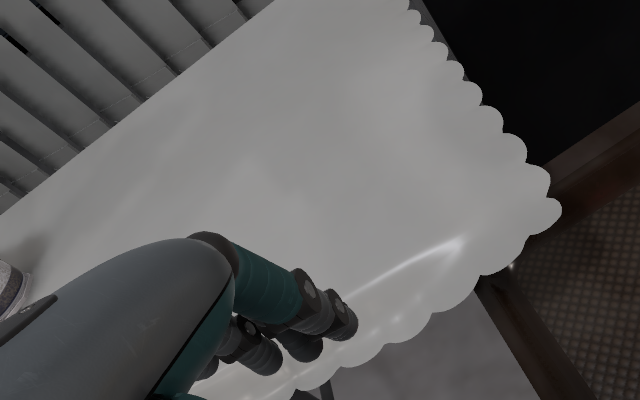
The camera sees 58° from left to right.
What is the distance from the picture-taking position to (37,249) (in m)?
0.82

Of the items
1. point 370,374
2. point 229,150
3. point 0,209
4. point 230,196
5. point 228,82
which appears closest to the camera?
point 230,196

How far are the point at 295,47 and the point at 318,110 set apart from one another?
156mm

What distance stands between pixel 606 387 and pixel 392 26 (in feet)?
1.35

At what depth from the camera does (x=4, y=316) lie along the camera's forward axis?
738 mm

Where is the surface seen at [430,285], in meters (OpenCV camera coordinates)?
(0.078, 0.060, 0.405)

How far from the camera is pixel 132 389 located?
90 millimetres

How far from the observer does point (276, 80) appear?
0.70m

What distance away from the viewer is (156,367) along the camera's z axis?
9.7 centimetres

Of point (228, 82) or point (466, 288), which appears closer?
point (466, 288)

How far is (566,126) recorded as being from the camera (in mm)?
1053

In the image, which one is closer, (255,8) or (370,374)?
(255,8)

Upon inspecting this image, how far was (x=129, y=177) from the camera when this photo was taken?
0.78 metres

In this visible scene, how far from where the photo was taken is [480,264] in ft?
1.26

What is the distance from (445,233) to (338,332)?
8.63 inches

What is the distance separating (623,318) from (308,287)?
0.27 metres

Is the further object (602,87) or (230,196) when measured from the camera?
(602,87)

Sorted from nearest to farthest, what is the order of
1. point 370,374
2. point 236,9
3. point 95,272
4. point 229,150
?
point 95,272 < point 229,150 < point 236,9 < point 370,374

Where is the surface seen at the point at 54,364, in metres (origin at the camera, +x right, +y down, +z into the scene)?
(-0.039, 0.024, 0.085)

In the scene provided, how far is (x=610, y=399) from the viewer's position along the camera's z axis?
0.34 meters

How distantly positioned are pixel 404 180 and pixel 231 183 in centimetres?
22.4

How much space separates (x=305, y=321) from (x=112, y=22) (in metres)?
0.85

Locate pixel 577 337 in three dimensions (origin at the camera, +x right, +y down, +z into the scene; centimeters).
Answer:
(16.8, 9.0, 37.7)
